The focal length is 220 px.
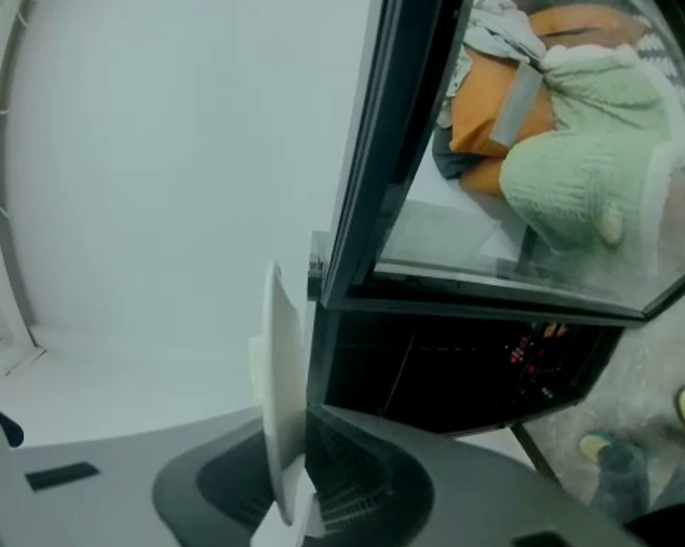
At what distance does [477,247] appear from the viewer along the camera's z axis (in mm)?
208

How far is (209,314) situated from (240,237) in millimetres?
332

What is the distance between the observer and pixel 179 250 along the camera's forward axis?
666 millimetres

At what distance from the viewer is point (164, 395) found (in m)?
0.691

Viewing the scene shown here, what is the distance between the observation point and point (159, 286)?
68.8cm

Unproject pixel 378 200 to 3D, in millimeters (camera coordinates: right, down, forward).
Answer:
(22, -44, 135)

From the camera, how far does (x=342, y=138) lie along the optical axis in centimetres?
63.5

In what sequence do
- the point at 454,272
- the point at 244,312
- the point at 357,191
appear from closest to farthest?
the point at 357,191, the point at 454,272, the point at 244,312

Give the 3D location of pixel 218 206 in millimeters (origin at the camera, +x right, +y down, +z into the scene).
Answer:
(-392, -227, 644)

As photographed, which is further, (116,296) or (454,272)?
(116,296)

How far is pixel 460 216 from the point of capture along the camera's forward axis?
0.184 metres

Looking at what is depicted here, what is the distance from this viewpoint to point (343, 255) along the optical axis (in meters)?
0.169

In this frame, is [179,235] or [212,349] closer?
[179,235]

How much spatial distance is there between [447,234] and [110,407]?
1241 mm

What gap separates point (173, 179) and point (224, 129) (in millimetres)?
234

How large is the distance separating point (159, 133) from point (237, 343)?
826 millimetres

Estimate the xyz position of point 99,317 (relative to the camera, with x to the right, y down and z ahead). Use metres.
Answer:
(-1.139, 0.176, 0.680)

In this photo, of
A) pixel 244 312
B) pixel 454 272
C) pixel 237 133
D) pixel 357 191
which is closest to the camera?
pixel 357 191

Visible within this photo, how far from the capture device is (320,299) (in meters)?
0.225

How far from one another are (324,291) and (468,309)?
155mm

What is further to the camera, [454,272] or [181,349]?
[181,349]

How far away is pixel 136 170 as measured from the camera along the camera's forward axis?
0.558 metres

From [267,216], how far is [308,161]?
21.1 centimetres
